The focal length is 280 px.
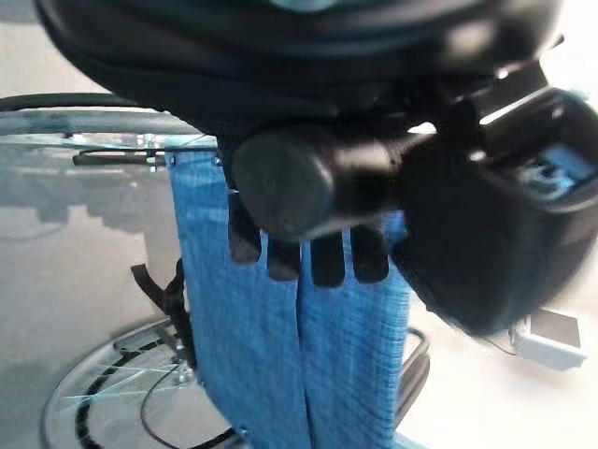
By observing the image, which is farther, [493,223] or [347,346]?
[347,346]

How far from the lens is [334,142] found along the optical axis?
0.228 feet

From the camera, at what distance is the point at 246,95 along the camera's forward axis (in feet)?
0.210

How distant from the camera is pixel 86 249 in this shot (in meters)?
0.656

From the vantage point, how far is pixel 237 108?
68 millimetres

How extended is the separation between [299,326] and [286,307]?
0.090 feet

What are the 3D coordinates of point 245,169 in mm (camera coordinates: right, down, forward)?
(-19, -19, 81)

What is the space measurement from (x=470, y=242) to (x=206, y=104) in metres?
0.070

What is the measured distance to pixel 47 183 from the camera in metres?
0.593

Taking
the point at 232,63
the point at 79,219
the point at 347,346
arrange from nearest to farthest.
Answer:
the point at 232,63 → the point at 347,346 → the point at 79,219

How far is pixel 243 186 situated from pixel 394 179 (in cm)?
4.4

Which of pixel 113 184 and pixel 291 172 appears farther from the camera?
pixel 113 184

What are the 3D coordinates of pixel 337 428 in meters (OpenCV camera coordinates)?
(0.021, 0.159, 0.233)

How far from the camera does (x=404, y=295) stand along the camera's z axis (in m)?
0.218

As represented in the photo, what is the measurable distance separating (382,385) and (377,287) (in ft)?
0.275

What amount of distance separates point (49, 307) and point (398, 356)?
0.752 metres

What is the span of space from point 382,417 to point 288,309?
12.6cm

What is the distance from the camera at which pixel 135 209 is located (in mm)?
719

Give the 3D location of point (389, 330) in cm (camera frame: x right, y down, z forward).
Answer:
(6.1, 7.6, 22.5)

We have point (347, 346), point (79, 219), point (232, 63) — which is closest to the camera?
point (232, 63)

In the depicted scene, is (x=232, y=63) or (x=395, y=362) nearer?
(x=232, y=63)

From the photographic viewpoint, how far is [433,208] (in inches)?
2.82

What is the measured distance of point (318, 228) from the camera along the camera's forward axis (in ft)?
0.242
